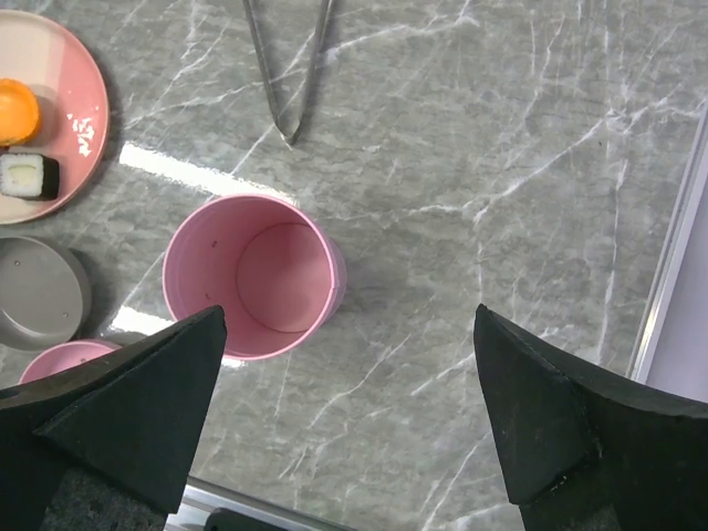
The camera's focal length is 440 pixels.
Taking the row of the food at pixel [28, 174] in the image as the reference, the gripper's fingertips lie below it.
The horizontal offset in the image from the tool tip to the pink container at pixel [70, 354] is 26.5 cm left.
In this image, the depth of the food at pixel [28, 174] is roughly 39.8 cm.
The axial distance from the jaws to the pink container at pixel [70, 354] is 10.6 cm.
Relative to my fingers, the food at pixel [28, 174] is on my left.
